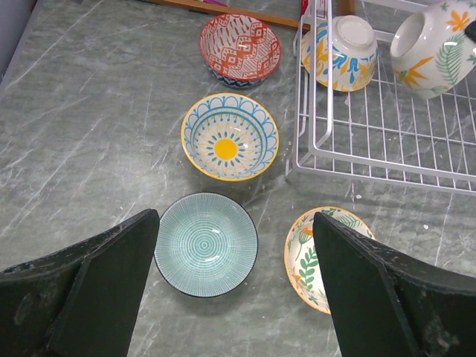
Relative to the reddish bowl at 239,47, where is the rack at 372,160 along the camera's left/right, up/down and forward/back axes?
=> 14.6cm to the right, 18.6cm down, 13.5cm back.
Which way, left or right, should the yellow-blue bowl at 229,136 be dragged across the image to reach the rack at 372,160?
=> Right.
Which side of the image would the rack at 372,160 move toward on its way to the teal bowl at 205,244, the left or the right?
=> Left.
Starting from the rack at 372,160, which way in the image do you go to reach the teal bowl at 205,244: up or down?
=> Down.
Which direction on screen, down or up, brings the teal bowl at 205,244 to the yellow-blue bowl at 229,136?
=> Up.
